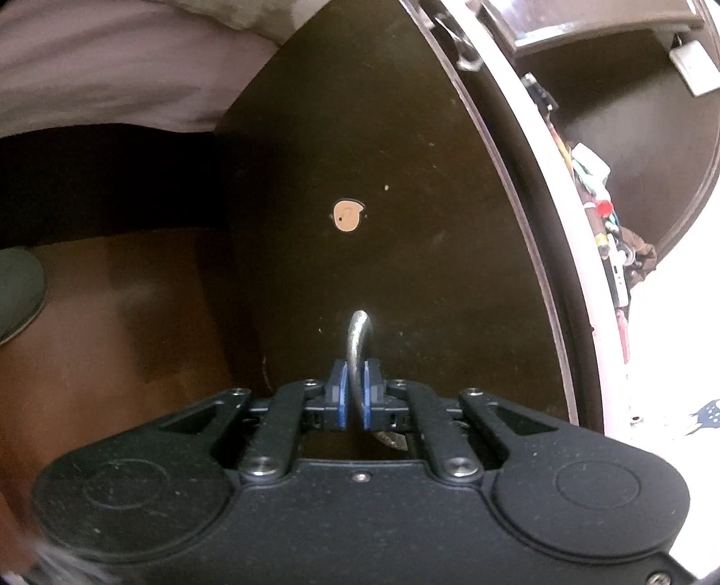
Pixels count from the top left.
Prompt: depth from camera for pixel [190, 374]
A rough figure will do.
Response: 42 centimeters.

Prompt: What's the range from the camera to pixel [233, 36]? A rough figure will do.
Response: 20 centimeters.

Prompt: What's the distance from my viewpoint to pixel [563, 132]? A rough figure will do.
Response: 42 centimeters.

Prompt: Check whether the distance from the camera to pixel [127, 113] exceeds 9 centimeters.
Response: Yes.

Prompt: In this picture, how far from the camera is pixel [603, 248]? A rough figure will do.
Response: 25 centimeters.

